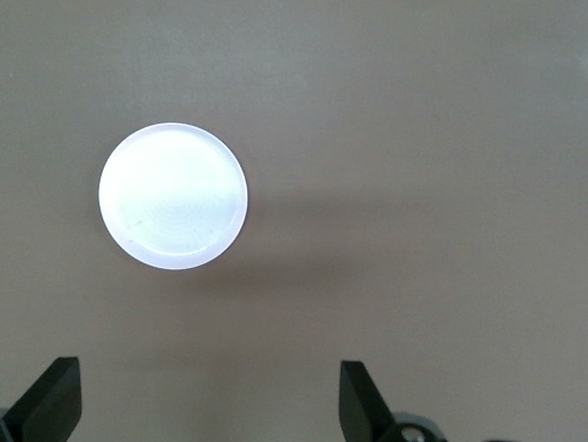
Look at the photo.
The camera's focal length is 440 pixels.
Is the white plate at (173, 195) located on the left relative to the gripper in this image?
Yep.

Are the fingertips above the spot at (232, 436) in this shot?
Yep.

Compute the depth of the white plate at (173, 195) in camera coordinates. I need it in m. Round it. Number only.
0.56

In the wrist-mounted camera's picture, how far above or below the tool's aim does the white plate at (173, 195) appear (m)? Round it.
up: 0.03

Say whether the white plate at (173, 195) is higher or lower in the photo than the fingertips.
Higher.

